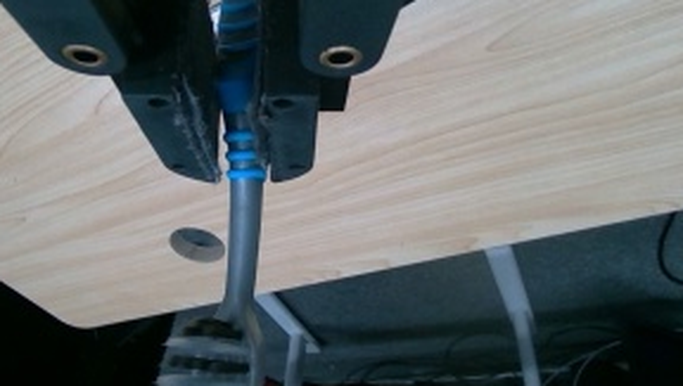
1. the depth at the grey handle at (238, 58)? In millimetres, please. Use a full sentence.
The grey handle at (238, 58) appears at a camera distance of 93 millimeters.
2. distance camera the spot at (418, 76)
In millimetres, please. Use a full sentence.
The spot at (418, 76) sits 304 millimeters from the camera.
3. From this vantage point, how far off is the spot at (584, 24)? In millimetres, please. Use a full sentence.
In this image, the depth of the spot at (584, 24) is roughly 275 millimeters.
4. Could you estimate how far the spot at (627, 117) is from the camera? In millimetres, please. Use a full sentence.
The distance from the camera to the spot at (627, 117) is 317 millimeters.
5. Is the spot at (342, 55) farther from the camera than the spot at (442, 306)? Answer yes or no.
No.
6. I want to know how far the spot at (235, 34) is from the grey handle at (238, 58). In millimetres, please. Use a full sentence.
As the crow flies, the spot at (235, 34) to the grey handle at (238, 58) is 5 millimeters.
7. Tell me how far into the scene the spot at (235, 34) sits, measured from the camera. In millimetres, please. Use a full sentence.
The depth of the spot at (235, 34) is 94 millimeters.
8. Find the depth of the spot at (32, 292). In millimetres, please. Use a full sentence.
The camera sees the spot at (32, 292) at a depth of 531 millimeters.
